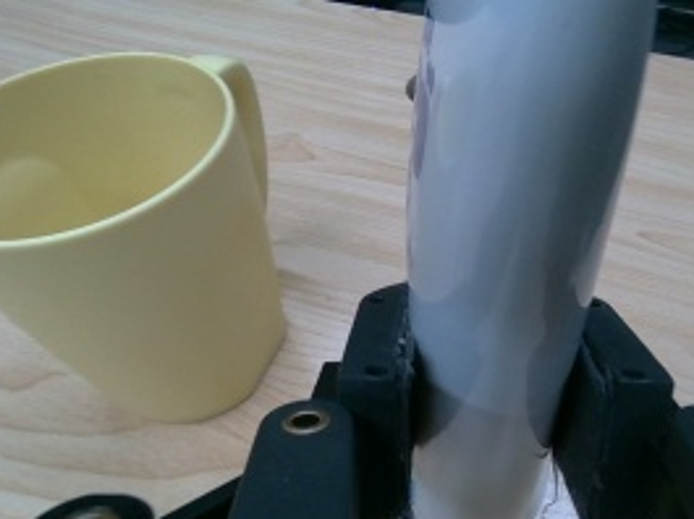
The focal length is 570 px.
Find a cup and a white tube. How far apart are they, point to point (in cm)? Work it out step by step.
Cup: pixel (77, 187), depth ≈ 19.7 cm
White tube: pixel (530, 82), depth ≈ 5.6 cm
Gap across the image ≈ 13.6 cm
Depth gap = 19.7 − 5.6 = 14.1 cm
Straight-line distance = √(gap across the image² + depth gap²) = √(13.6² + 14.1²) = 19.6 cm
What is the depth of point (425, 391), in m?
0.086
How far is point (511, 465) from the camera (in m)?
0.090
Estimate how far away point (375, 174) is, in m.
0.298
